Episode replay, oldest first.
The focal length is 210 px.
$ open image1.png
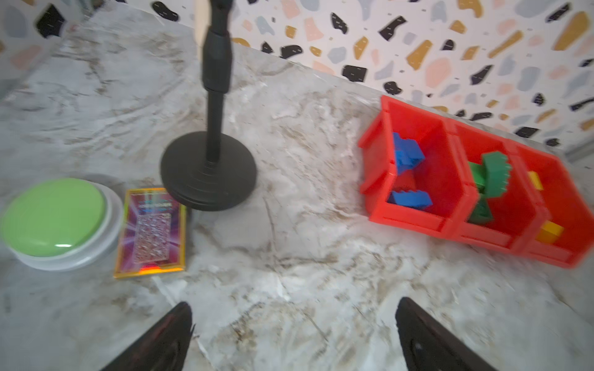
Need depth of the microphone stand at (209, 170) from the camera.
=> Approximately 246 mm.
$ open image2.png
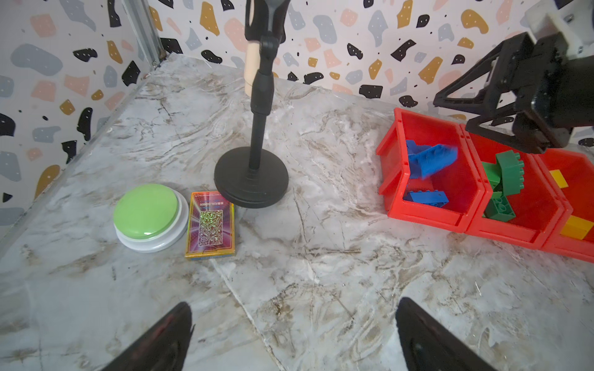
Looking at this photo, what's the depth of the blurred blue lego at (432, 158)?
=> Approximately 316 mm.
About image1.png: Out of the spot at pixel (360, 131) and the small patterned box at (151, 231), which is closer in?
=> The small patterned box at (151, 231).
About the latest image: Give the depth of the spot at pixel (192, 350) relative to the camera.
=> Approximately 224 mm.
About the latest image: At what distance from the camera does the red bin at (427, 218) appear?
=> Approximately 314 mm.
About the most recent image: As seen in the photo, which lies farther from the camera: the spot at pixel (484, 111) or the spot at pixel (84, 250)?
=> The spot at pixel (84, 250).
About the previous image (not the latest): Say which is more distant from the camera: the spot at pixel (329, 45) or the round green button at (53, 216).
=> The spot at pixel (329, 45).
